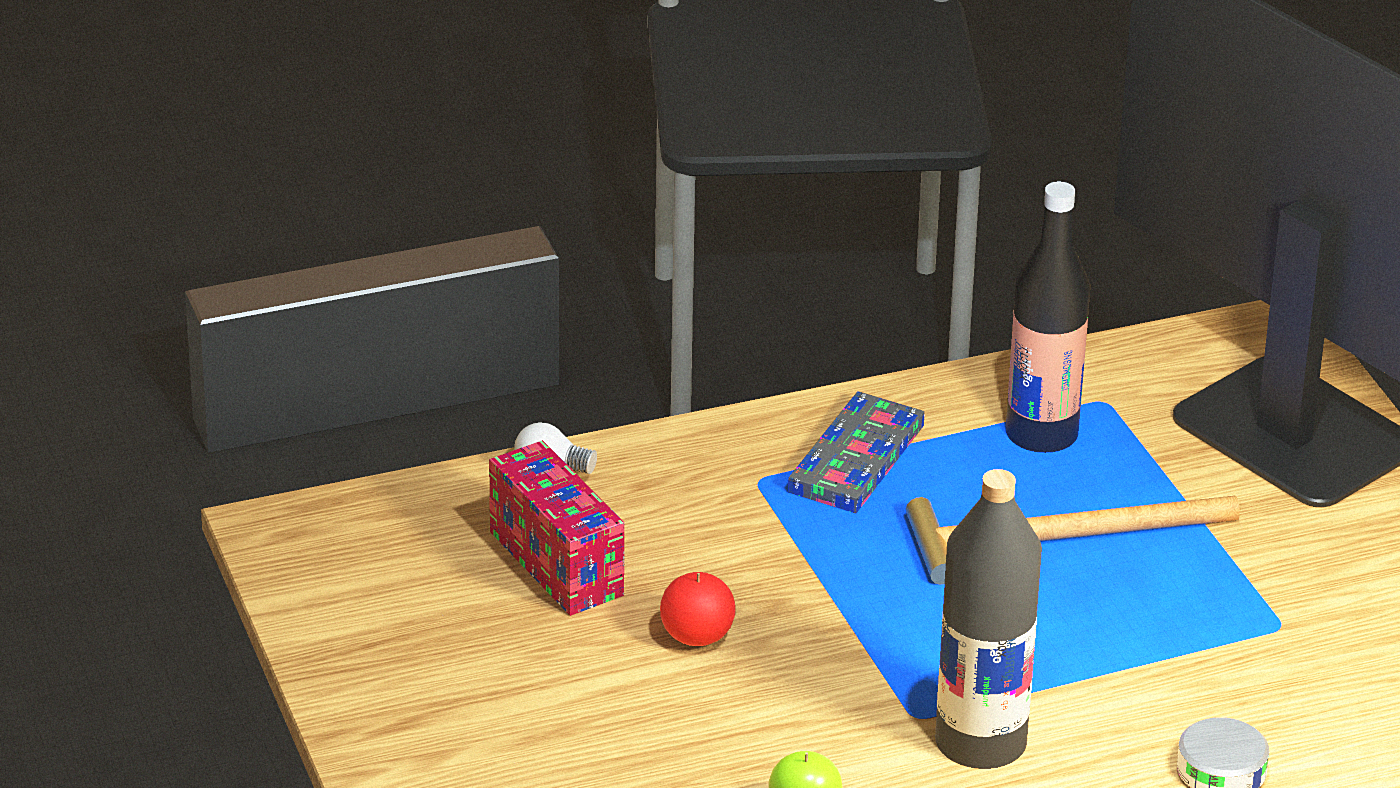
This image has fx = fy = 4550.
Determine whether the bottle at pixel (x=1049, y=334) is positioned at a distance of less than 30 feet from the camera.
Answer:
Yes.
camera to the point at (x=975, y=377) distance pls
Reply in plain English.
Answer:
It's roughly 15.8 feet from the lens.
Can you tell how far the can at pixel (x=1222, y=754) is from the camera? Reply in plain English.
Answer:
Around 14.0 feet.
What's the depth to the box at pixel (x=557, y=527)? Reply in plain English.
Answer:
The depth is 14.6 feet.
